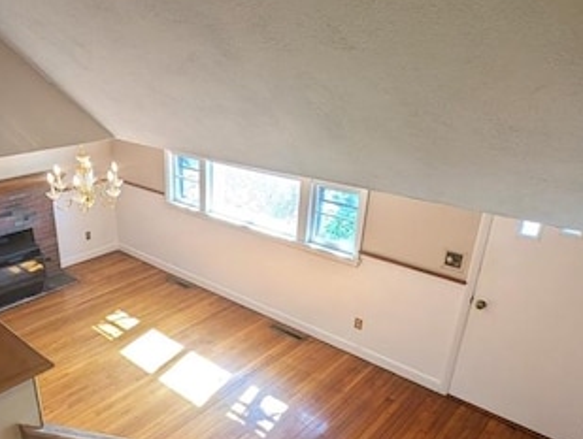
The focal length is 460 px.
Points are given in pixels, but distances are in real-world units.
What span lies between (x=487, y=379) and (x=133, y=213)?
427cm

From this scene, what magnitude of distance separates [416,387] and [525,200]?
2.56m

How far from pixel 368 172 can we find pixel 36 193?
166 inches

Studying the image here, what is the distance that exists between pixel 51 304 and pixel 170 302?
1.34 metres

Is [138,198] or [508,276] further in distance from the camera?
[138,198]

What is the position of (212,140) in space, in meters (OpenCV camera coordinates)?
(-0.51, -0.46, 2.76)

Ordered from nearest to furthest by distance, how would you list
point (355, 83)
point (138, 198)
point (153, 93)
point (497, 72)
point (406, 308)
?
point (497, 72)
point (355, 83)
point (153, 93)
point (406, 308)
point (138, 198)

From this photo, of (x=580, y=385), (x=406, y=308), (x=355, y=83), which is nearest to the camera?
(x=355, y=83)

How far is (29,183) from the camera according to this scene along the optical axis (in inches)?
188

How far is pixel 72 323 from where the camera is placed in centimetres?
434

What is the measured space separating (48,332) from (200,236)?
1.97 meters

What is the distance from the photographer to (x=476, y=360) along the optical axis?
12.5ft

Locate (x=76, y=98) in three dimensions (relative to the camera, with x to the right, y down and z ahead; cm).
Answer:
(-144, -79, 290)

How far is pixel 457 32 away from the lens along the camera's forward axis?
4.14 ft

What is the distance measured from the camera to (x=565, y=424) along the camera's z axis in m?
3.53

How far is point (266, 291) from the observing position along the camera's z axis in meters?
4.82

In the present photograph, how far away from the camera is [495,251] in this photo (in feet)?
11.8

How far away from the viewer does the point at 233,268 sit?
16.5ft

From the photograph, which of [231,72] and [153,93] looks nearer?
[231,72]

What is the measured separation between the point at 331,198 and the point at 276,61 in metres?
2.71

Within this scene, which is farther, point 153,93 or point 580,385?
point 580,385

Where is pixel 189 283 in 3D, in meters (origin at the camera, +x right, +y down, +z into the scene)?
(-1.27, 0.79, 5.34)

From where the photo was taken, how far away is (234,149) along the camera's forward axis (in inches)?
108
